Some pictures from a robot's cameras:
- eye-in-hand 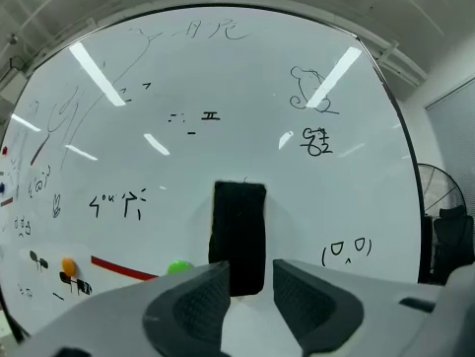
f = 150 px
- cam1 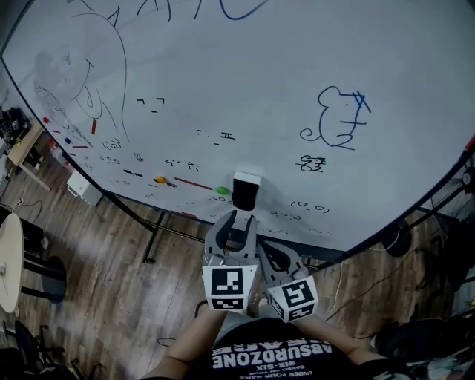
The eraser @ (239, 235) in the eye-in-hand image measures 0.051 meters across.
